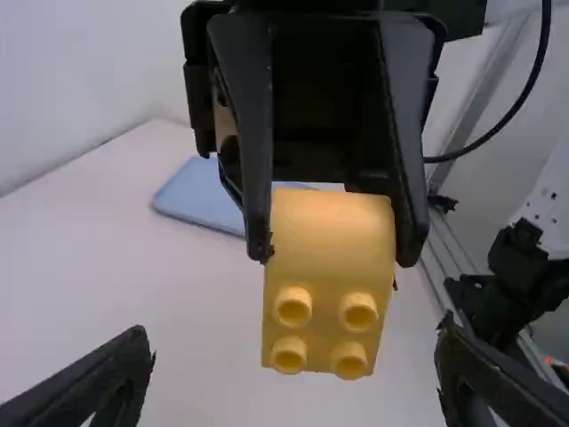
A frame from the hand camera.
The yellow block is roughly 3.1 centimetres across.
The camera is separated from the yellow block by 8.3 centimetres.
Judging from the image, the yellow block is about 4.9 centimetres long.
